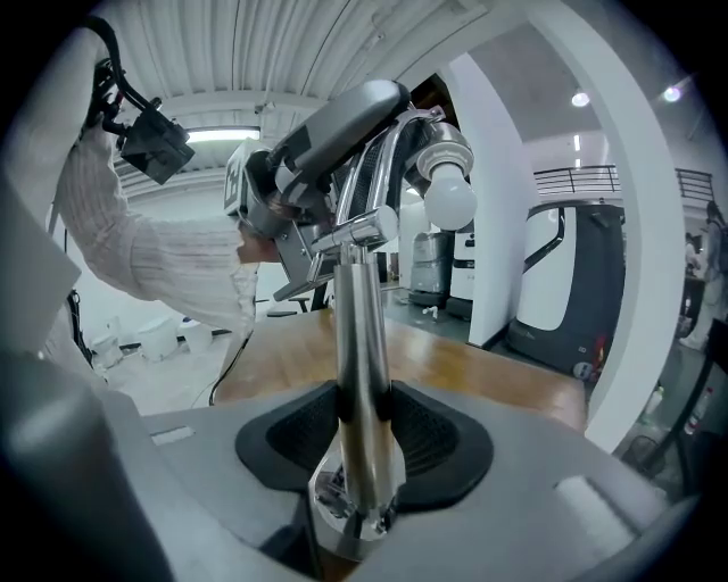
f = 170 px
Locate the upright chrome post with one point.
(364, 341)
